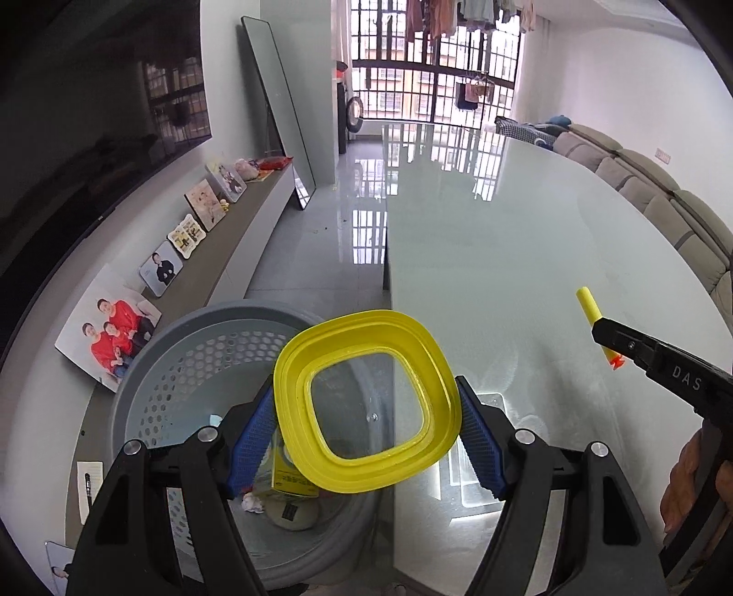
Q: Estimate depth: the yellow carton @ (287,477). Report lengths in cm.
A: Roughly 28.3 centimeters
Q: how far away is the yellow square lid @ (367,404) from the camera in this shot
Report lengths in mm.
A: Roughly 198 millimeters
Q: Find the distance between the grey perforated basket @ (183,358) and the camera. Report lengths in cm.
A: Roughly 26.6 centimeters
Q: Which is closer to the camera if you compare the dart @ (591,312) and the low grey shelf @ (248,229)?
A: The dart
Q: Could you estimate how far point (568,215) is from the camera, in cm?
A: Roughly 40.6 centimeters
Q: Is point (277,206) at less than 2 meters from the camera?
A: Yes
